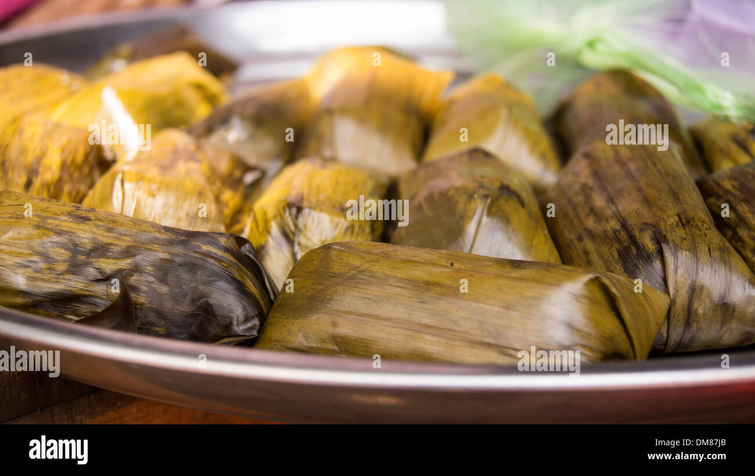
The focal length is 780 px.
The Euclidean distance from the banana leaf wrapper near 455,317 to the point at 607,345 measures 4.4cm.
The Euclidean distance from the point at 361,224 to the point at 416,325 measures 7.6cm.
Weighing the point at 456,303 against the point at 361,224 for camera distance, the nearer is the point at 456,303.
The z-distance from the camera to the banana leaf wrapper near 455,317 is 22.7cm.
